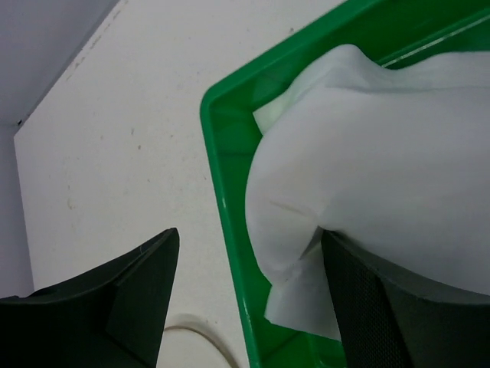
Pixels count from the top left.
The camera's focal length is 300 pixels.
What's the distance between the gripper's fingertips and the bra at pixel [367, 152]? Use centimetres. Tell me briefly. Estimated at 6.5 cm.
